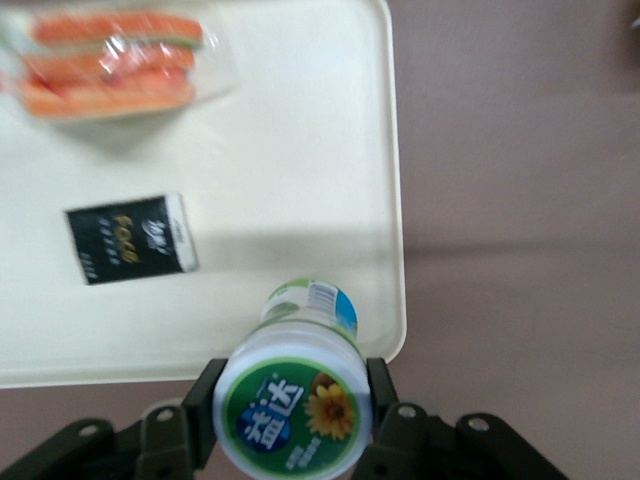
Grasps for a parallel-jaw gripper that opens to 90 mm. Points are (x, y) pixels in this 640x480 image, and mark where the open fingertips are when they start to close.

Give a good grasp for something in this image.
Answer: [[125, 183], [151, 286]]

